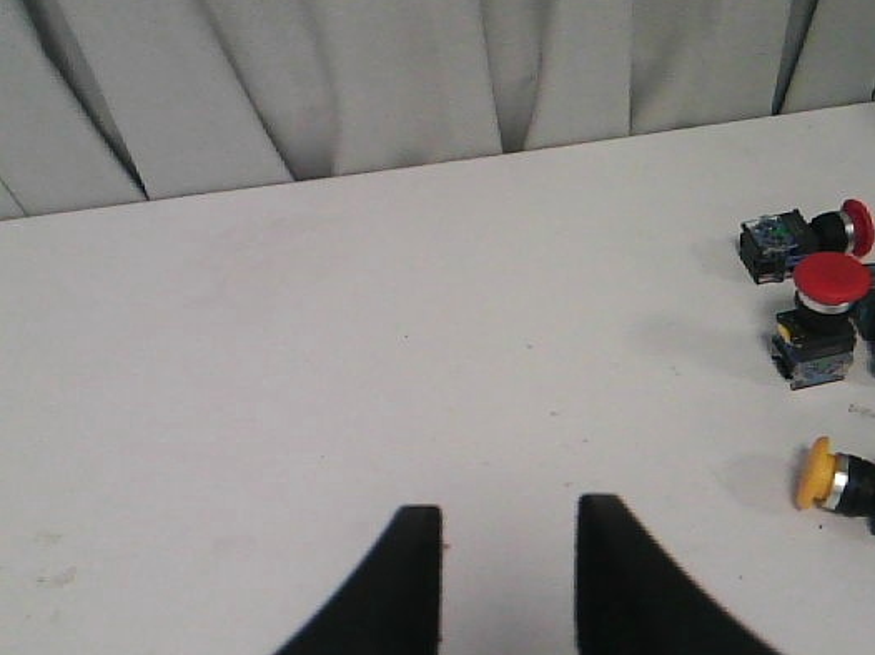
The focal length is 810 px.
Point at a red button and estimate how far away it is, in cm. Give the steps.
Position in the image: (830, 276)
Endpoints: (794, 279), (870, 279)
Span in the image = 870 - 794 = 76 px
Physical span ≈ 3.8 cm
Distance from the camera = focal length · physical span / span in the image = 810 · 3.8 / 76 = 40.5 cm
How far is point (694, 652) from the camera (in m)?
0.072
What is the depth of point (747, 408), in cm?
45.9
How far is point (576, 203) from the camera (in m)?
0.592
